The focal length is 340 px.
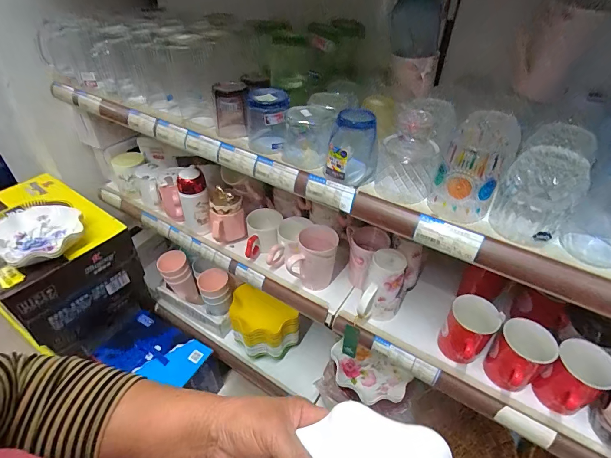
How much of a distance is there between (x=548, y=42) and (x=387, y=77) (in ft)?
0.791

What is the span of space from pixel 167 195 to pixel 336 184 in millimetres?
506

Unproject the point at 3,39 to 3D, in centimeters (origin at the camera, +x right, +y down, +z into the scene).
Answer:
(-67.2, -42.2, 76.2)

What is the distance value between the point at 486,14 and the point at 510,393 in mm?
673

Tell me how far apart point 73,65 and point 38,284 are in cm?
47.6

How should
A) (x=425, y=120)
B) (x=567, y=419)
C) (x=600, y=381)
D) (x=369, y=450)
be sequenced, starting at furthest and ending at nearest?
1. (x=567, y=419)
2. (x=600, y=381)
3. (x=425, y=120)
4. (x=369, y=450)

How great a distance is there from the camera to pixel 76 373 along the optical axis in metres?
0.332

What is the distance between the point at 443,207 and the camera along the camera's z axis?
1.467 ft

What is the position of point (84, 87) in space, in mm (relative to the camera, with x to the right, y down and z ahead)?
(-476, -305, 740)

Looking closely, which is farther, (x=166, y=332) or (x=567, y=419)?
(x=166, y=332)

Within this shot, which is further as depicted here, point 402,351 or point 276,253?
point 276,253

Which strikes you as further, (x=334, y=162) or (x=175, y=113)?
(x=175, y=113)

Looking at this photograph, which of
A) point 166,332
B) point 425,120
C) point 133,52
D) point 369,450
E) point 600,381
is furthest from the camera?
point 166,332

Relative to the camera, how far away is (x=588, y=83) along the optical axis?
0.530m

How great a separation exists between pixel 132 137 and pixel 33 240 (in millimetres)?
353

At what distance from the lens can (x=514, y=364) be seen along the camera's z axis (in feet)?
1.775

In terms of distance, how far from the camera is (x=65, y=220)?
776 millimetres

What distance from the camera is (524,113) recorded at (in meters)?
0.522

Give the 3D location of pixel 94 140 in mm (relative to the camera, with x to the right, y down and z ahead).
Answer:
(-567, -237, 921)

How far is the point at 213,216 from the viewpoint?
78.0 centimetres

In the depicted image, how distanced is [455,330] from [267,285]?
0.387 meters

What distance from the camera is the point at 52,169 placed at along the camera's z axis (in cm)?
100.9

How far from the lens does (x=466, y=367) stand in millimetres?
605
